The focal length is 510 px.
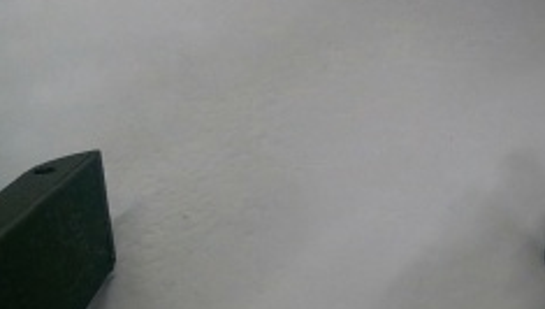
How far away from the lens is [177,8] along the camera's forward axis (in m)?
0.134

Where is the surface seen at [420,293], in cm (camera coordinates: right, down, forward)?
(2.9, 2.7, 9.5)

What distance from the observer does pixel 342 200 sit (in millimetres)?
105

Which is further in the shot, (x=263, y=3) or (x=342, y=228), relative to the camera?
(x=263, y=3)

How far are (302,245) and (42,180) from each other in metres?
0.049

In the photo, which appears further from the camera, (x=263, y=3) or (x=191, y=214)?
(x=263, y=3)

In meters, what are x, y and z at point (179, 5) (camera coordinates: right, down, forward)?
(-0.024, -0.038, 0.134)

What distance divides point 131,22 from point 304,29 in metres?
0.044

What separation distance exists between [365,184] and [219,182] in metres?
0.031

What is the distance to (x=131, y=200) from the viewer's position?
4.25 inches

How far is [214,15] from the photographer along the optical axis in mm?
132

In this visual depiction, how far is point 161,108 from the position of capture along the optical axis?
11.9 centimetres

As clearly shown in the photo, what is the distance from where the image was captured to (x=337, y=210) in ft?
0.342

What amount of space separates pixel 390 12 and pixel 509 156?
48mm

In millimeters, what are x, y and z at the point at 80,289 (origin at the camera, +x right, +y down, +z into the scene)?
(-31, 22, 81)

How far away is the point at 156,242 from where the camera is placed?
0.338 ft

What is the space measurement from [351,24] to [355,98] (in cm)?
2.3

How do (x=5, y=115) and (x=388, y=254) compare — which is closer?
(x=388, y=254)

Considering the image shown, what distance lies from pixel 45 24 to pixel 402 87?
0.091m

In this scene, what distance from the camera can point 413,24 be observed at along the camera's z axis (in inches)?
5.06

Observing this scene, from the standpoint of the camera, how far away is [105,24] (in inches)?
5.21
